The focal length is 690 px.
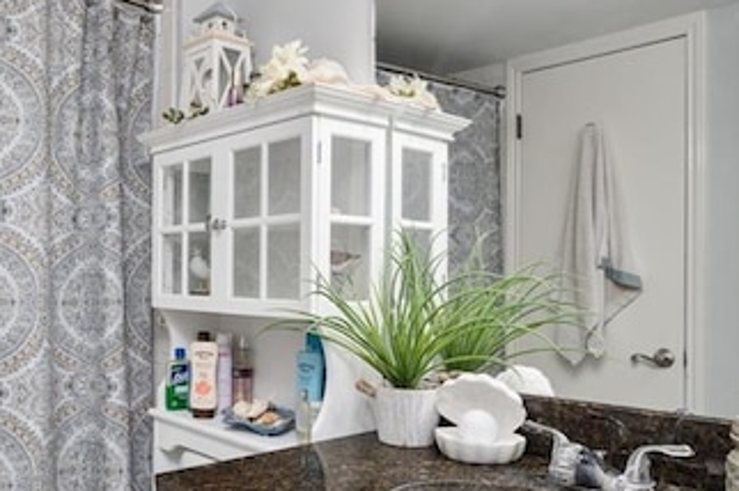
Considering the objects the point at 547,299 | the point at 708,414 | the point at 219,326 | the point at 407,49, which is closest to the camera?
the point at 708,414

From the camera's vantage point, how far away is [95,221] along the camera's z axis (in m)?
1.87

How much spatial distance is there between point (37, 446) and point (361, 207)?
1070 mm

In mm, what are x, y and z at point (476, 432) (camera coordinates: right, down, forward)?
(167, 311, 1189)

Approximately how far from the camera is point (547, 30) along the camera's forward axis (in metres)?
1.35

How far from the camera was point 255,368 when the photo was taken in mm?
1787

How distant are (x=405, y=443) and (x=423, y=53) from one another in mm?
810

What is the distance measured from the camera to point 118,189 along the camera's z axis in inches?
74.9

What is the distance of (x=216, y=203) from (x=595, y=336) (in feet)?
2.84

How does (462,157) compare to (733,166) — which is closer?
(733,166)

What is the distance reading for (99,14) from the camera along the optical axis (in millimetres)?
1907

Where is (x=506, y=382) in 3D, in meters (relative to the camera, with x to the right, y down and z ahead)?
(0.24, 0.25, 1.33)

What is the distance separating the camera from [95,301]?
1851 mm

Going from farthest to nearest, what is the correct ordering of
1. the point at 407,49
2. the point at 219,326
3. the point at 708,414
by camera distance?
the point at 219,326 → the point at 407,49 → the point at 708,414

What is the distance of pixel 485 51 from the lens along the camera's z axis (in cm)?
143

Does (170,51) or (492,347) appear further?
(170,51)

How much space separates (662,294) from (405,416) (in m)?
0.46

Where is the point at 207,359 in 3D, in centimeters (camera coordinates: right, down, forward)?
(-41, 29, 171)

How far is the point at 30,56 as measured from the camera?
1.76 meters

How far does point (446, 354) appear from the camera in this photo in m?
1.35

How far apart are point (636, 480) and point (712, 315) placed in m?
0.28

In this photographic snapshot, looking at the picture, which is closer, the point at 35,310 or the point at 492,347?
the point at 492,347

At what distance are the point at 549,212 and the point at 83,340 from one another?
4.11 feet
